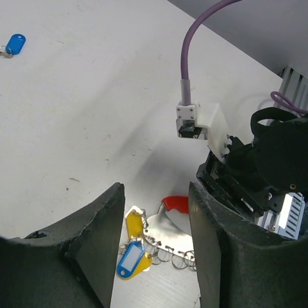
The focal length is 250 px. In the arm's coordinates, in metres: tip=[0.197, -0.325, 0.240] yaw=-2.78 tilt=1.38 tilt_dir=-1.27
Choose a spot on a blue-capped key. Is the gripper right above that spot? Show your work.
Blue-capped key: pixel (131, 260)
Where the gripper would land: (109, 244)
Gap right in the image ≈ 0.031 m
Gap up in the image ≈ -0.019 m
Image right, in the arm's axes = (cos(yaw), sin(yaw)) = (cos(-2.78), sin(-2.78)) = (-0.935, -0.354)
Image up, in the arm's axes = (-sin(yaw), cos(yaw)) = (0.354, -0.935)
Move = gap right × image right + gap up × image up = 0.031 × (-0.935, -0.354) + (-0.019) × (0.354, -0.935) = (-0.036, 0.007) m
Goal = tip + move = (0.197, -0.325) + (-0.036, 0.007) = (0.161, -0.318) m
Length of the move = √((-0.036)² + 0.007²) = 0.037 m
Lined up (within 0.02 m)? 0.037 ≥ 0.02, so no
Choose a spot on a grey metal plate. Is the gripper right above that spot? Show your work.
Grey metal plate: pixel (168, 230)
Where the gripper would land: (109, 244)
Gap right in the image ≈ 0.085 m
Gap up in the image ≈ 0.024 m
Image right, in the arm's axes = (cos(yaw), sin(yaw)) = (cos(-2.78), sin(-2.78)) = (-0.935, -0.354)
Image up, in the arm's axes = (-sin(yaw), cos(yaw)) = (0.354, -0.935)
Move = gap right × image right + gap up × image up = 0.085 × (-0.935, -0.354) + 0.024 × (0.354, -0.935) = (-0.071, -0.053) m
Goal = tip + move = (0.197, -0.325) + (-0.071, -0.053) = (0.126, -0.378) m
Length of the move = √((-0.071)² + (-0.053)²) = 0.089 m
Lined up (within 0.02 m)? 0.089 ≥ 0.02, so no
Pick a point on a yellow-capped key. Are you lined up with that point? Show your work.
Yellow-capped key: pixel (134, 224)
Where the gripper would land: (109, 244)
Gap right in the image ≈ 0.033 m
Gap up in the image ≈ 0.028 m
Image right, in the arm's axes = (cos(yaw), sin(yaw)) = (cos(-2.78), sin(-2.78)) = (-0.935, -0.354)
Image up, in the arm's axes = (-sin(yaw), cos(yaw)) = (0.354, -0.935)
Move = gap right × image right + gap up × image up = 0.033 × (-0.935, -0.354) + 0.028 × (0.354, -0.935) = (-0.021, -0.038) m
Goal = tip + move = (0.197, -0.325) + (-0.021, -0.038) = (0.176, -0.363) m
Length of the move = √((-0.021)² + (-0.038)²) = 0.043 m
Lined up (within 0.02 m)? 0.043 ≥ 0.02, so no
